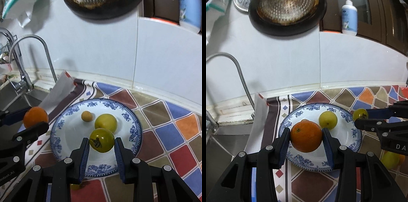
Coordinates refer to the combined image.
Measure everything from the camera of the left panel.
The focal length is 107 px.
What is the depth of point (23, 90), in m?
0.47
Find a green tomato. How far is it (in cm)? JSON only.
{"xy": [102, 142], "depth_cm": 11.7}
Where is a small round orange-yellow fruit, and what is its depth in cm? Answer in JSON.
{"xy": [86, 116], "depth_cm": 26.8}
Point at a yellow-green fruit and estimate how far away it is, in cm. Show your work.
Pixel: (106, 123)
Edge pixels: (95, 119), (117, 124)
Apparent size = √((117 − 95)² + (124 − 119)²) = 23 px
Actual size ≈ 4.9 cm
Distance from the camera = focal length × actual size ÷ apparent size = 107 × 4.9 ÷ 23 = 22.8 cm
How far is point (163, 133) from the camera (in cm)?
23.7
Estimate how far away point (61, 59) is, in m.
0.36
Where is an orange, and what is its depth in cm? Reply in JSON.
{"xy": [35, 117], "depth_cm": 12.9}
